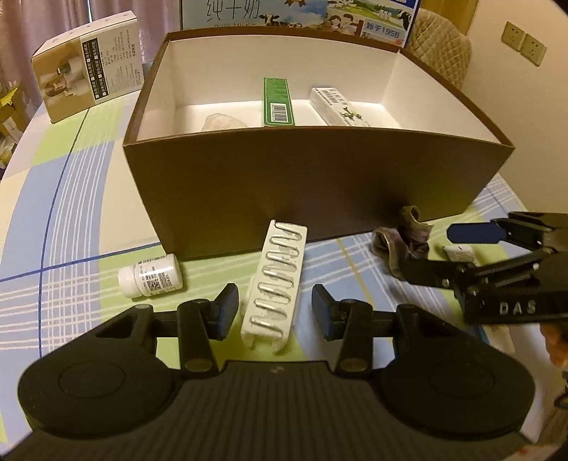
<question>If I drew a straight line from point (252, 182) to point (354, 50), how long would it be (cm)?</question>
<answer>30.9 cm</answer>
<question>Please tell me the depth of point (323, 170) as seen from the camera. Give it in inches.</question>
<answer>6.3 in</answer>
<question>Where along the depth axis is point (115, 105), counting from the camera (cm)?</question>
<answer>33.6 cm</answer>
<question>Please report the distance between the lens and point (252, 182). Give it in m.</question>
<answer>0.153 m</answer>
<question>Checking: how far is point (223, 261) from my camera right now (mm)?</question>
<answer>215 mm</answer>
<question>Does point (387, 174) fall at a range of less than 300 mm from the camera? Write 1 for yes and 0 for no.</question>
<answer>1</answer>
